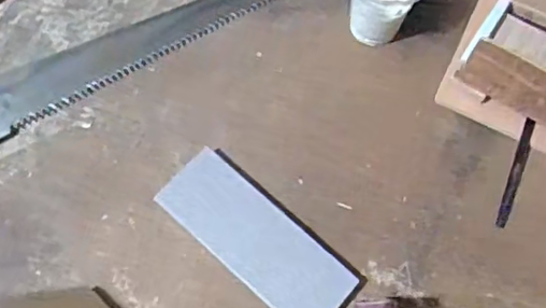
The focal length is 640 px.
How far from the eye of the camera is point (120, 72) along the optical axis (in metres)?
0.58

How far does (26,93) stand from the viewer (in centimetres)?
56.5

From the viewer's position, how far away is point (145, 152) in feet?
1.82

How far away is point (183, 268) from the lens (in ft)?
1.70

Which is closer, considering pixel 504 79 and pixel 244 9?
pixel 504 79

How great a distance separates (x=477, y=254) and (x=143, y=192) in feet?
0.94

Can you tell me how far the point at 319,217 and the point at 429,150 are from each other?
0.12m

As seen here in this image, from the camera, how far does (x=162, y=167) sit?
1.809 ft

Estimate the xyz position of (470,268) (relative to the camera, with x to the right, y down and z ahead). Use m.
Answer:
(0.165, 0.096, 0.530)

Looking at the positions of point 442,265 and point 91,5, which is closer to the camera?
point 442,265

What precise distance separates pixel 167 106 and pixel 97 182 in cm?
8.9

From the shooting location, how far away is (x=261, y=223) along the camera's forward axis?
529mm

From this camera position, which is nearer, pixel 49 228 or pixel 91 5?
pixel 49 228

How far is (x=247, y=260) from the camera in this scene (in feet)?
1.71

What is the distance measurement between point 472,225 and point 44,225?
359 millimetres

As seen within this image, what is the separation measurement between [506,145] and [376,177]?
119mm

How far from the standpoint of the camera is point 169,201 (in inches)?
20.80

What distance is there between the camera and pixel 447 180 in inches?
21.87

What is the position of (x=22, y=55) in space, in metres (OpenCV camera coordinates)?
(-0.225, -0.088, 0.579)

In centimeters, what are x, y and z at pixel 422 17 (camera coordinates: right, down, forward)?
(14.3, -12.9, 59.6)

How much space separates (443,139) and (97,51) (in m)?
0.33
